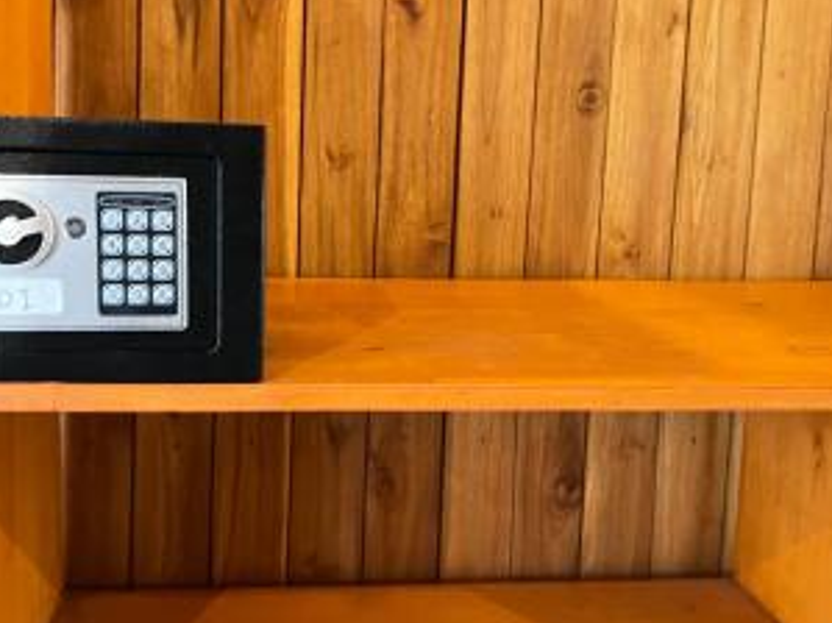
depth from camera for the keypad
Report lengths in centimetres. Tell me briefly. That's 107 cm.
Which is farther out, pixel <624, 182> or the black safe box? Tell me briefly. I think pixel <624, 182>.
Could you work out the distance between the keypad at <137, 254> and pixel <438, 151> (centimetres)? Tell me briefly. Roughly 51 cm in a straight line.
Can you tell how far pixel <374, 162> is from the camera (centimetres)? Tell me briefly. Approximately 152 cm.
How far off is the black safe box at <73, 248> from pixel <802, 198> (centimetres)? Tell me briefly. Close to 78 cm.
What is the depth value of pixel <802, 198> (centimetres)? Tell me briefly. About 159 cm.
